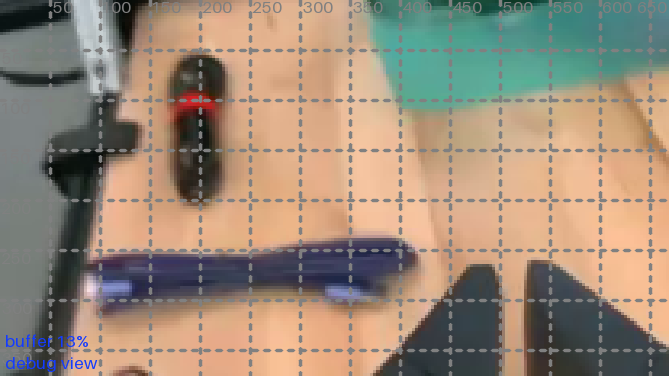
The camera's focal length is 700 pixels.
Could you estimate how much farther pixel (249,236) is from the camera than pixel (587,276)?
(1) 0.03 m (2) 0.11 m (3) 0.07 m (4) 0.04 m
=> 3
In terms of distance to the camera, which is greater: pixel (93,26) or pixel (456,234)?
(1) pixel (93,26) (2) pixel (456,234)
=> 1
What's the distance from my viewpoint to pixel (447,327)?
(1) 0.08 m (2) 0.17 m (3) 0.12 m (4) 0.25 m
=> 1
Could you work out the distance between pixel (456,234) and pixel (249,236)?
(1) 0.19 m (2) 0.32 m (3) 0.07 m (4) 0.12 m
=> 4
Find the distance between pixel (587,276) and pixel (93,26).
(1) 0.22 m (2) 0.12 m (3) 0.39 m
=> 3
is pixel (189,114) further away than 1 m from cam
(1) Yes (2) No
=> 2
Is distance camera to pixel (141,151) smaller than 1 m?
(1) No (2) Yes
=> 2
